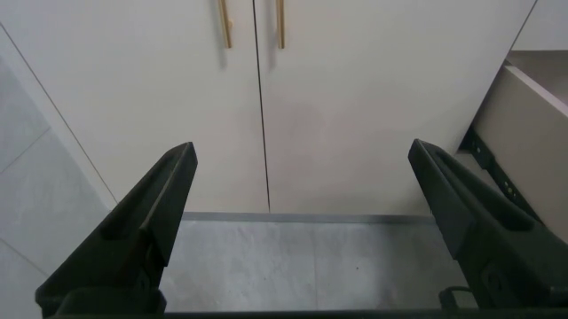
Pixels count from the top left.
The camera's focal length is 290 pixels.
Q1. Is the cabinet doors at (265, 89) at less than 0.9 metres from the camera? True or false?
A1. True

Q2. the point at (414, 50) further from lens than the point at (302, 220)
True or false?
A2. False

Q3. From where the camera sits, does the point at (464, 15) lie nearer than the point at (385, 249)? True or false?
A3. True

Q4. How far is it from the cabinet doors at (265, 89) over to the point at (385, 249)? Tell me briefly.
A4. ~0.57 metres

